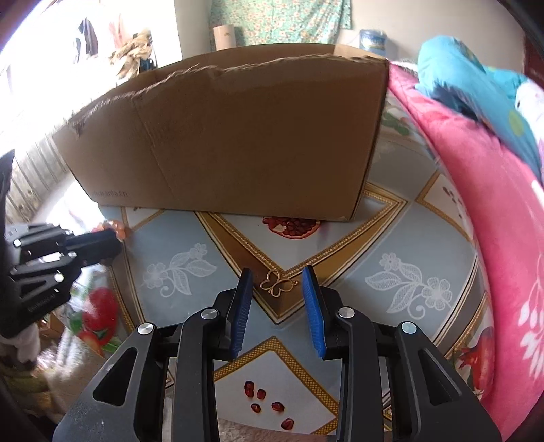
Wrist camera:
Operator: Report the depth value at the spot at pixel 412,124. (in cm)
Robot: 21.8 cm.
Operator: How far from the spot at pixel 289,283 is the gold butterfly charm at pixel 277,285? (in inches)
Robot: 0.3 in.
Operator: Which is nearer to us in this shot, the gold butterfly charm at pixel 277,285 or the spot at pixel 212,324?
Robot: The spot at pixel 212,324.
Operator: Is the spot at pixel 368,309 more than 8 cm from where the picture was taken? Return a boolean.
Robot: True
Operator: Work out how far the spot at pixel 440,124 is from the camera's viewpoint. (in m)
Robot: 0.225 m.
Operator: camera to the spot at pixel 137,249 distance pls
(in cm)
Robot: 14.7 cm.
